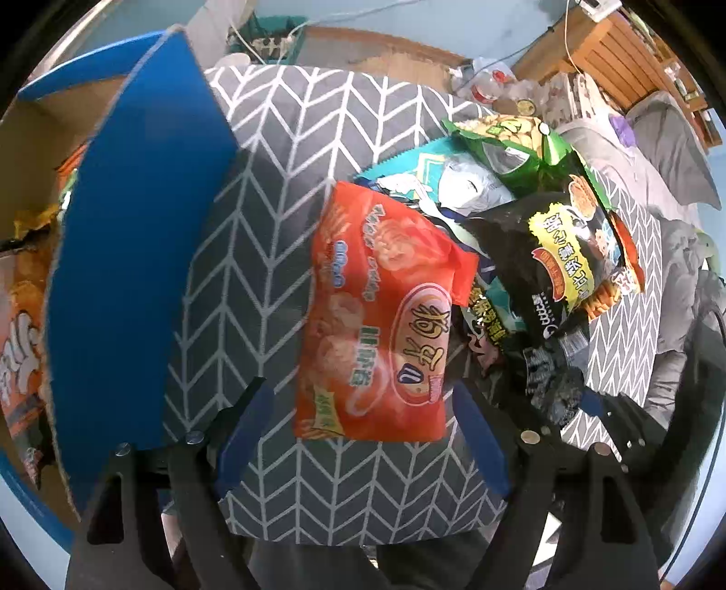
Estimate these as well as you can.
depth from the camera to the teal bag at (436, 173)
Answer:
~15.4 cm
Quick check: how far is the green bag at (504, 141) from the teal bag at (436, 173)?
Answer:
~4.9 cm
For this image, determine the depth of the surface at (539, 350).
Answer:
~14.8 cm
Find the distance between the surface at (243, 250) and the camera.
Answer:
~15.6 cm
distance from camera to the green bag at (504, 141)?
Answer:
~11.6 cm
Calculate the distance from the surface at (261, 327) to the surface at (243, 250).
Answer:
~4.8 cm
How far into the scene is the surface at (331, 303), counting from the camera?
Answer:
~13.9 cm
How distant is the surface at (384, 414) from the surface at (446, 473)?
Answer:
~9.1 cm
